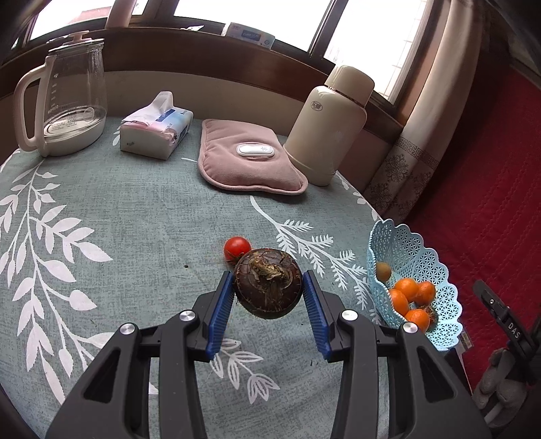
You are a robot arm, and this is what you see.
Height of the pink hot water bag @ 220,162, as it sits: 43 millimeters
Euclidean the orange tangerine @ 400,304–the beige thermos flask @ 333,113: 314 millimeters
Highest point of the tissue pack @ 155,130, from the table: 61 millimeters
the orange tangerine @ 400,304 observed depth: 194 millimeters
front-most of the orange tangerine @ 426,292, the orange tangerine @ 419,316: the orange tangerine @ 419,316
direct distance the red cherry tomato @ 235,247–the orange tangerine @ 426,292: 286 millimeters
